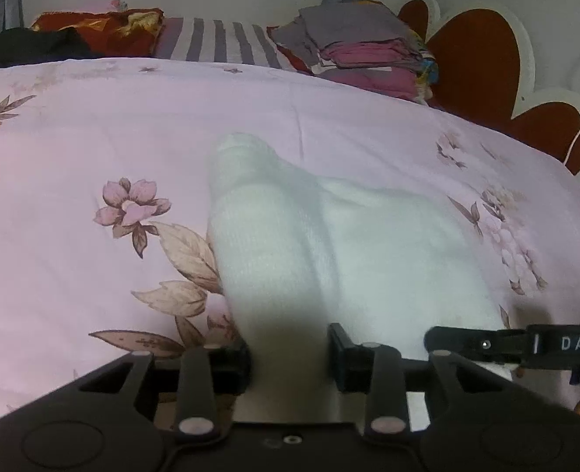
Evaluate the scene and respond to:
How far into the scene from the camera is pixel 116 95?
27.0 centimetres

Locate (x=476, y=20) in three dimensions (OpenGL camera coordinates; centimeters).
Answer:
(80.9, 96.6, -102.3)

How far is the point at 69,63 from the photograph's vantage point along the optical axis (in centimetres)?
29.5

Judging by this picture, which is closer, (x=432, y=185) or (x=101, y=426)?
(x=101, y=426)

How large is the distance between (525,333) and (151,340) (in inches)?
7.50

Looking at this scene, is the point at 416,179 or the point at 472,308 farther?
the point at 416,179

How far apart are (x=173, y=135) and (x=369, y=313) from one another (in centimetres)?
20.7

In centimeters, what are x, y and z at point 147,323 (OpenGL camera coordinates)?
(-7.5, -4.4, -15.4)

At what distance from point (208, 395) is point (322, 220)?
0.135 metres

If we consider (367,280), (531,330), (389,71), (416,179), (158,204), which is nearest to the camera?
(531,330)

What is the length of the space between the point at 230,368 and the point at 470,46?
5.091 feet

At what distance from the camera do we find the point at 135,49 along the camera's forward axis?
0.805 meters

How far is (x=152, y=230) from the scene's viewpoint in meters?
0.190

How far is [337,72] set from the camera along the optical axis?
1.127 metres

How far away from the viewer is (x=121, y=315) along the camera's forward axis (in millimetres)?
151

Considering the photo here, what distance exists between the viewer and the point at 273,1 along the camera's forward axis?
1423 mm

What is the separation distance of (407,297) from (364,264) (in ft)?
0.109

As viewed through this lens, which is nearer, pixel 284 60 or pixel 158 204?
pixel 158 204

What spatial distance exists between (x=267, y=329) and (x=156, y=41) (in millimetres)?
1343

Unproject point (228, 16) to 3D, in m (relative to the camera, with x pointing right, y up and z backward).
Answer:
(-0.327, 1.178, -1.437)

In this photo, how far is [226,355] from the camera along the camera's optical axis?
0.108 metres

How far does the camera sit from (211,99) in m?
0.304

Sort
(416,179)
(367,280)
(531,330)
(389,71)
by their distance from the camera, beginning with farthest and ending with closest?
(389,71), (416,179), (367,280), (531,330)
